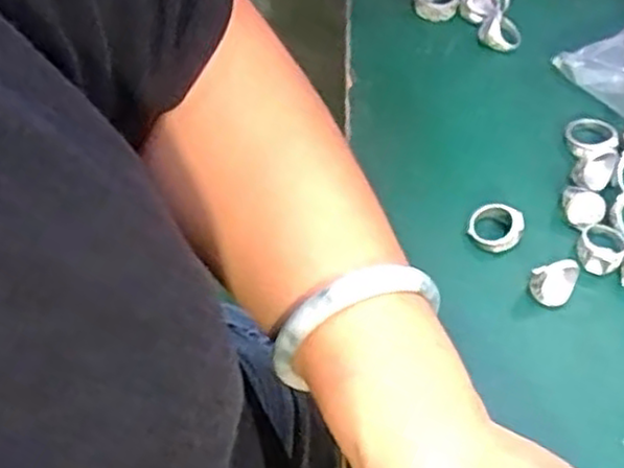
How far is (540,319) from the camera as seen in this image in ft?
1.108

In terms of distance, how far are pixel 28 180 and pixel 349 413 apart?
0.127m

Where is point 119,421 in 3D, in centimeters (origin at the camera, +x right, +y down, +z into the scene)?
(-4.5, 4.5, 18.0)

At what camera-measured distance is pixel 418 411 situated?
24.5cm

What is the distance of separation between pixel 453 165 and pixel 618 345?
0.124 metres

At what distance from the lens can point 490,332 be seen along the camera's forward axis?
13.18 inches

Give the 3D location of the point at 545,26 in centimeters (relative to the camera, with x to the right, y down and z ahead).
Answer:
(13.5, -11.9, 43.5)

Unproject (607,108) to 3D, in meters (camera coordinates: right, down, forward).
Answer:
(0.160, -0.068, 0.402)

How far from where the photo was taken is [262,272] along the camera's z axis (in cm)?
28.0

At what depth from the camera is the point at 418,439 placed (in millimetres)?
238

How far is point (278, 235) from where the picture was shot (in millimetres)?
276

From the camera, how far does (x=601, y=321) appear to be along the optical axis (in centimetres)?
33.7

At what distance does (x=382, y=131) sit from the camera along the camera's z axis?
0.407m

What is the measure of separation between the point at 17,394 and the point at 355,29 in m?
0.328

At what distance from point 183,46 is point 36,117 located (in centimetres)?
10.3

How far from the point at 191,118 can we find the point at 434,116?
16.9cm

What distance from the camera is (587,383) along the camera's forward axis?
0.320m
